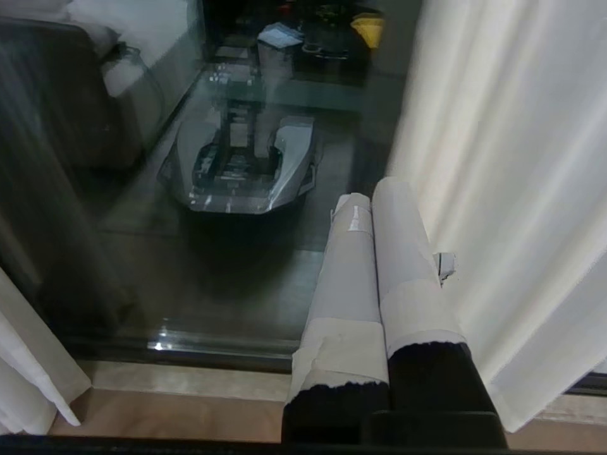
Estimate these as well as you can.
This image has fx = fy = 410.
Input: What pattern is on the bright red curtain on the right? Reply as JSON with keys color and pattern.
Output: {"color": "white, not red", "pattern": "none, plain"}
Input: Report the depth difference of point (215, 383) with respect to point (536, 192). Round it.
Output: 60 centimeters
Input: What distance is point (515, 239) from the camera at? Round it.
Output: 58 centimeters
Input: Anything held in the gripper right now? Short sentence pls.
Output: No, nothing appears to be held between the wrapped fingers.
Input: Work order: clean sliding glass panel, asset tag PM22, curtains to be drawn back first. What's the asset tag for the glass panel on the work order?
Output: PM22
Input: Where along the depth axis is point (6, 238), counting from the camera? Round it.
Output: 92 centimeters
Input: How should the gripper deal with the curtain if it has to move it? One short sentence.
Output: Pinch a fold of the fabric lightly and pull it sideways slowly so it doesn't snag or tear.
